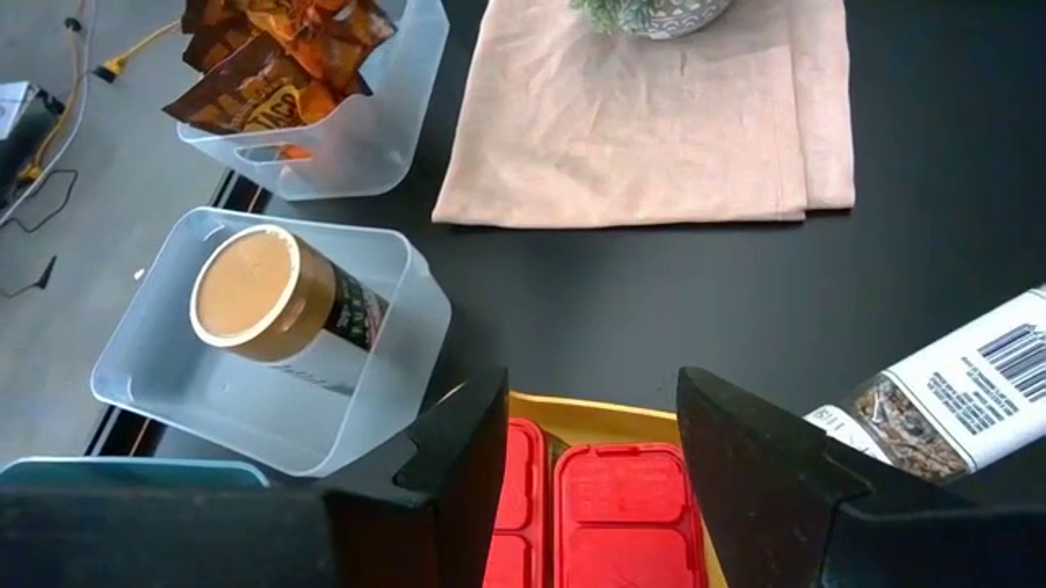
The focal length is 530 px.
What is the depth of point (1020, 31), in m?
0.280
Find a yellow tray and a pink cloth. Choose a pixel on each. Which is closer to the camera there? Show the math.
Yellow tray: at (579, 422), depth ~ 25.3 cm
Pink cloth: at (626, 131), depth ~ 33.0 cm
Comparison: 25.3 < 33.0
Closer: yellow tray
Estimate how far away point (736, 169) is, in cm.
29.5
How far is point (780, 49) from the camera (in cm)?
31.7
